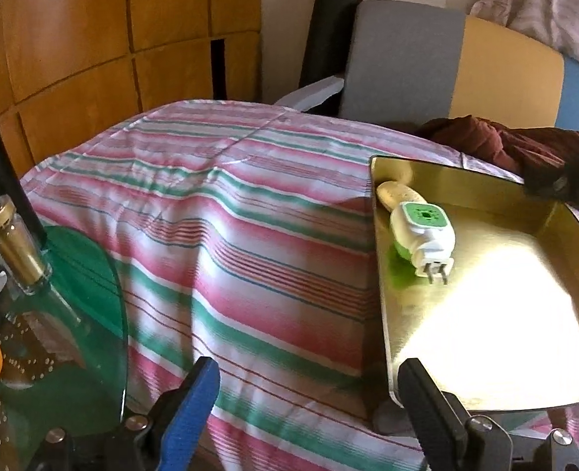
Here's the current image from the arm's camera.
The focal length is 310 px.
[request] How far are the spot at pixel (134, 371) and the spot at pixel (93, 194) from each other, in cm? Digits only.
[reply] 30.7
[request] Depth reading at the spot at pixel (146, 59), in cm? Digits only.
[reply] 76.6
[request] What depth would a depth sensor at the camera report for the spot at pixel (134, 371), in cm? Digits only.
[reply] 18.6
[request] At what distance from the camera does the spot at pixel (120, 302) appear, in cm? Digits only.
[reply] 23.2
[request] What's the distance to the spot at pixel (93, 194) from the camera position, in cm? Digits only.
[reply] 38.0
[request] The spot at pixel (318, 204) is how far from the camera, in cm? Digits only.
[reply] 34.2
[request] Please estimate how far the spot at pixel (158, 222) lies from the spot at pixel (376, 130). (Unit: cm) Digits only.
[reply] 40.7
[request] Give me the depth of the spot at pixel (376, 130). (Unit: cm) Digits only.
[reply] 52.6
